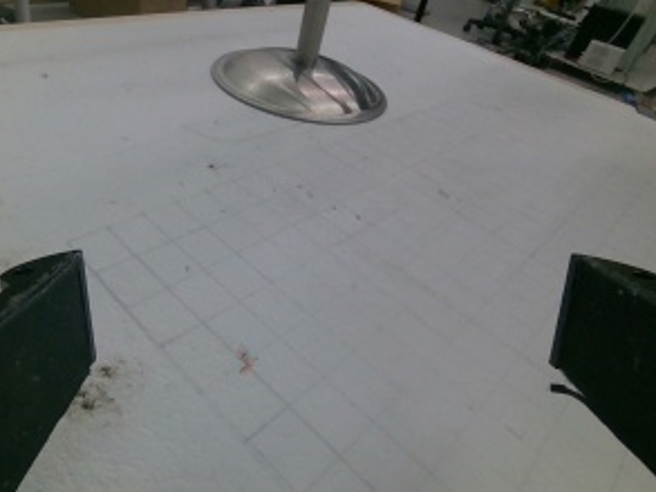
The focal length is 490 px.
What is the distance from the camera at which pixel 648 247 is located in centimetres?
33.4

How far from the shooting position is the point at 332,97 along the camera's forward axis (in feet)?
1.276

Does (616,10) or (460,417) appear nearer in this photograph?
(460,417)

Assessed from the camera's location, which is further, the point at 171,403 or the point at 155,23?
the point at 155,23

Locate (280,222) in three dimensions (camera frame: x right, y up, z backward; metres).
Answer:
(-0.025, 0.012, -0.255)

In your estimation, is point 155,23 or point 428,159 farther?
point 155,23

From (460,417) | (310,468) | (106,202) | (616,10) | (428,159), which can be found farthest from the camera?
(616,10)

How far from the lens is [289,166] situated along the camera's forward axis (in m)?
0.302

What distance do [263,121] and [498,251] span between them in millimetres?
177

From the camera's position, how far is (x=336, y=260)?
24.2cm

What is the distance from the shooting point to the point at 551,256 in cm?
29.6

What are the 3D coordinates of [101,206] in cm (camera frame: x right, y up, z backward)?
(-11.2, 1.9, -22.9)

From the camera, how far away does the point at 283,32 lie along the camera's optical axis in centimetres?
52.4

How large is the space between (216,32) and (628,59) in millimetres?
3320

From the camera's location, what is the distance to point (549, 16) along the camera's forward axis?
3.391 m

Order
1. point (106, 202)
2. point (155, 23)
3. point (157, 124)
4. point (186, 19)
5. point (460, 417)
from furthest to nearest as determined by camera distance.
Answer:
point (186, 19) > point (155, 23) > point (157, 124) > point (106, 202) > point (460, 417)

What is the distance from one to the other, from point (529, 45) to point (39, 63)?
3.629 metres

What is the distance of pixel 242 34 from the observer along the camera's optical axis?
1.602 ft

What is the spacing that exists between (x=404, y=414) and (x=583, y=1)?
13.151 ft

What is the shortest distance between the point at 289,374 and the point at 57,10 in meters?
2.522

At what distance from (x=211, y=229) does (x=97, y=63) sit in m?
0.215

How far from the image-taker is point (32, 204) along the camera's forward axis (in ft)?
0.711

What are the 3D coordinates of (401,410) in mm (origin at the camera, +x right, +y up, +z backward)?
(27, -61, -184)
